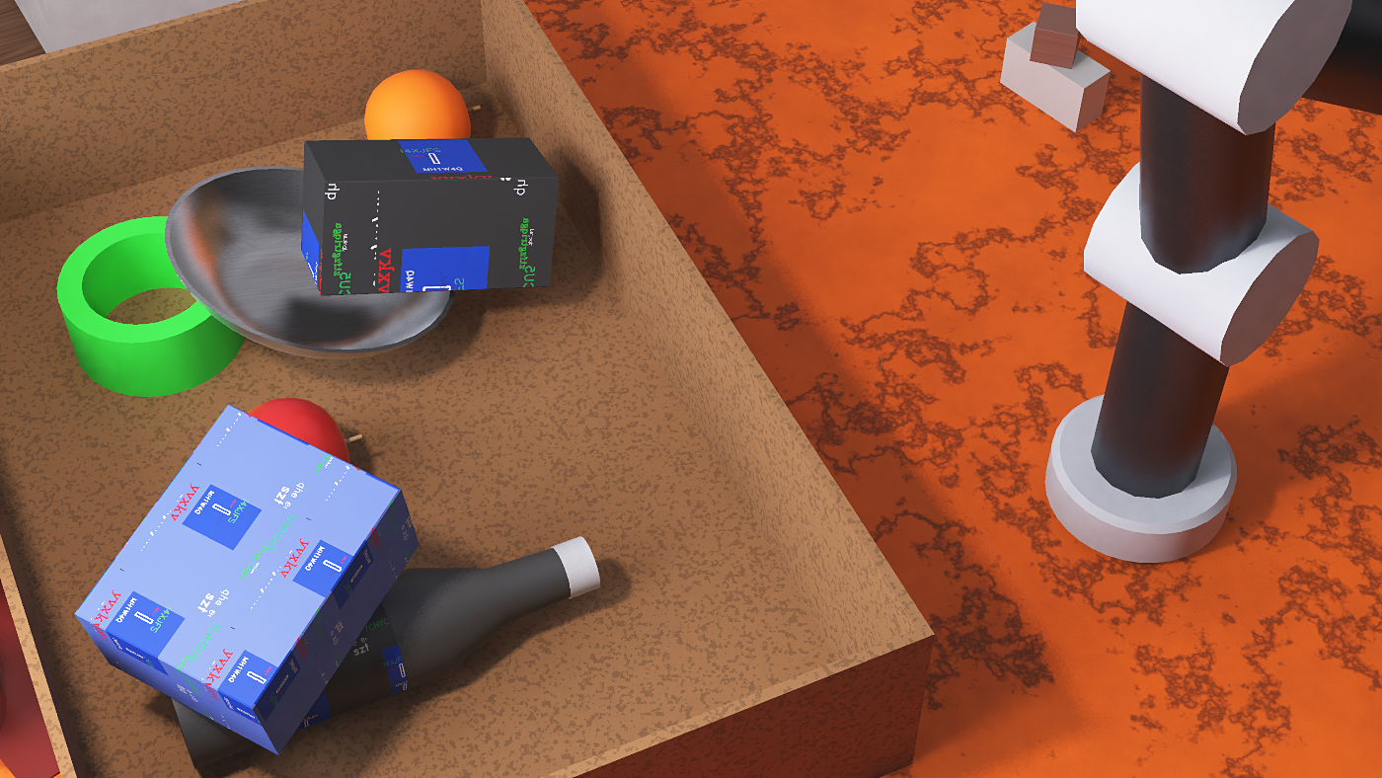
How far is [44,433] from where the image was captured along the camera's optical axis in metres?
1.243

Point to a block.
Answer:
[1055,84]

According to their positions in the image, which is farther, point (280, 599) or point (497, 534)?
point (497, 534)

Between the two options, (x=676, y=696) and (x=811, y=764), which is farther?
(x=676, y=696)

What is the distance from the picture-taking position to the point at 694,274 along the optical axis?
1.171 m

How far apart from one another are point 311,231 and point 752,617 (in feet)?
1.124

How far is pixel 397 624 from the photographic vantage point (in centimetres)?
108.8

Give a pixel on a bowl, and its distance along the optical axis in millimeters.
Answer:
[271,275], 1268 millimeters

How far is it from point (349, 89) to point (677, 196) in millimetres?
231

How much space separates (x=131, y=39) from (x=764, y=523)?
0.497 metres

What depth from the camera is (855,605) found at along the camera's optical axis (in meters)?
1.090

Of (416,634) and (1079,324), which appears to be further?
(1079,324)

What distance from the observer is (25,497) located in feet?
3.975

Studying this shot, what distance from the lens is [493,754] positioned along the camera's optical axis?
43.43 inches

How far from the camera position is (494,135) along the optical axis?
4.648ft

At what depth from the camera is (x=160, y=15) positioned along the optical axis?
2.338 metres

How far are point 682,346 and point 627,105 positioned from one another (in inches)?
10.95

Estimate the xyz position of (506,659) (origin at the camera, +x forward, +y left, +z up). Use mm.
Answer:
(1142, 100, -146)

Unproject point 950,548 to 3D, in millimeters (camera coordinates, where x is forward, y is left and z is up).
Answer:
(1198, -147, -91)
